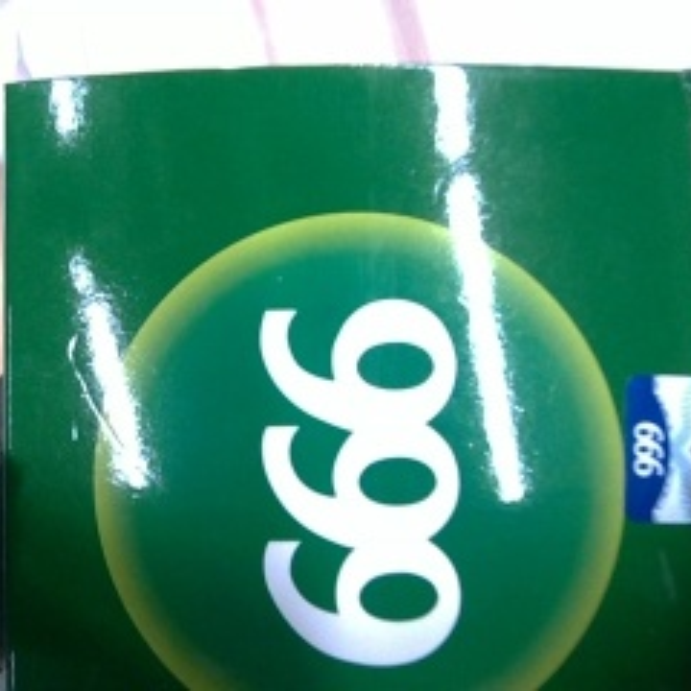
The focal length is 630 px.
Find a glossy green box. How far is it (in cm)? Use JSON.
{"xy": [352, 263], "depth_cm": 6.8}
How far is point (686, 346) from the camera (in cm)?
6.9
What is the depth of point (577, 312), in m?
0.068
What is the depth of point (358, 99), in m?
0.068
